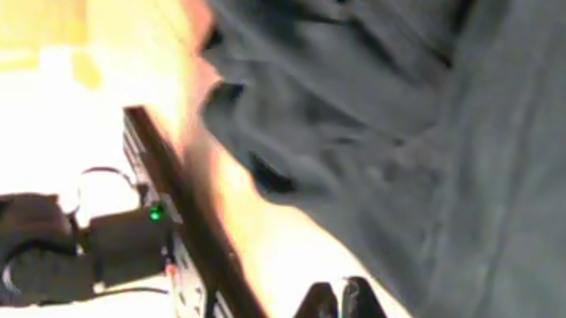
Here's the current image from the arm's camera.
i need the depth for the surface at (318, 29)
about 19.7cm
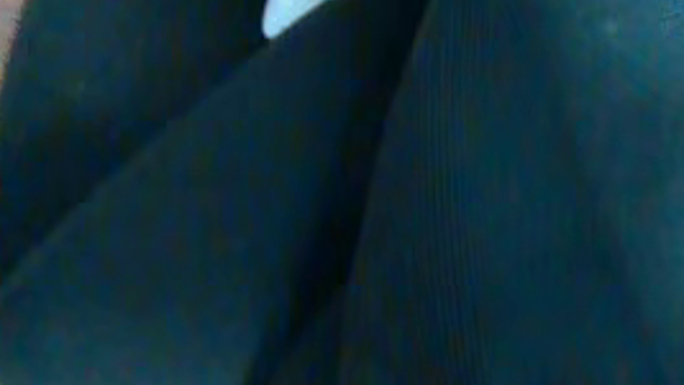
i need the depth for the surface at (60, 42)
about 15.1cm
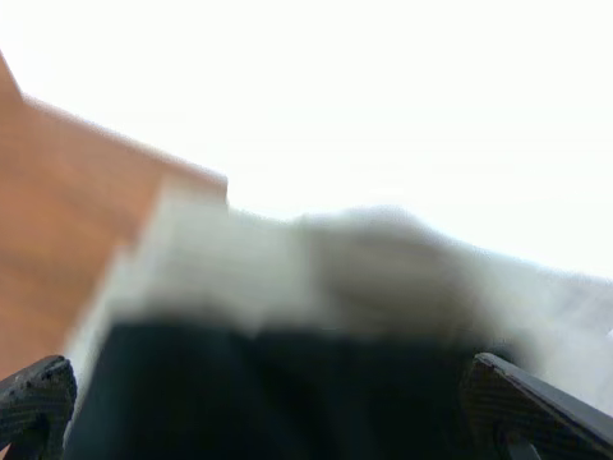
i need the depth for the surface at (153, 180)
about 29.9cm
